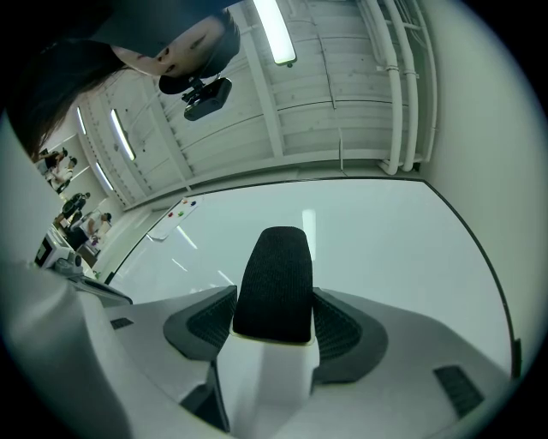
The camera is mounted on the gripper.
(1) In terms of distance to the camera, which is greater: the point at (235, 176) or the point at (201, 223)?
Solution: The point at (235, 176)
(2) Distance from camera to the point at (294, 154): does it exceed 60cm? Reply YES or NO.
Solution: YES
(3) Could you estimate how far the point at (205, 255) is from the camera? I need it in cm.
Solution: 29cm
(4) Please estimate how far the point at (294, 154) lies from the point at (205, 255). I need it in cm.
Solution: 136cm
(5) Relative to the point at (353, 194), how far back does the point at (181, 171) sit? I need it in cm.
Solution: 146cm
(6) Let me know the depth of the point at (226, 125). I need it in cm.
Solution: 139cm
